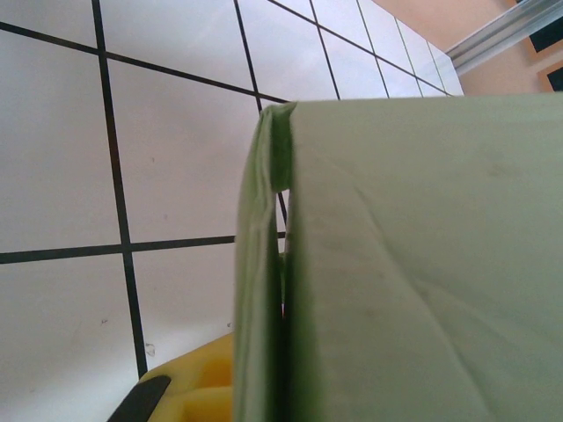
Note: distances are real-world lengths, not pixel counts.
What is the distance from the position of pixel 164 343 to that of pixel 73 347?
0.114 feet

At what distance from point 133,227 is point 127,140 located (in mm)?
44

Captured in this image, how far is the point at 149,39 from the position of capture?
0.637 feet

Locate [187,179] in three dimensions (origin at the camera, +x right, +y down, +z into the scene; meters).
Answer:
(-0.048, -0.017, 0.183)

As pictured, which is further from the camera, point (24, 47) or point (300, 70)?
point (300, 70)

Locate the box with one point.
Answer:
[422,265]

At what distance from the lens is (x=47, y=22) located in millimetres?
159

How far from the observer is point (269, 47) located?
0.876 ft

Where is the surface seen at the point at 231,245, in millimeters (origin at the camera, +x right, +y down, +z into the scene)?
(-26, 18, 189)

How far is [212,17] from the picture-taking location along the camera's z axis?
0.235 meters

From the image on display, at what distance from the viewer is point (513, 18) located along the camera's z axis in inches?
22.91

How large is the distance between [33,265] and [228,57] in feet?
0.565

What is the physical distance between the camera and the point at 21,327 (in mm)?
120

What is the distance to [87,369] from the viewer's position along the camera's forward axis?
0.423ft

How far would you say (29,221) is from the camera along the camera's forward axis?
0.131 metres

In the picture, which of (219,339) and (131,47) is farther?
(131,47)

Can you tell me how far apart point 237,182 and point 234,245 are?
0.039 meters

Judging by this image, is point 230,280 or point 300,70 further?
point 300,70
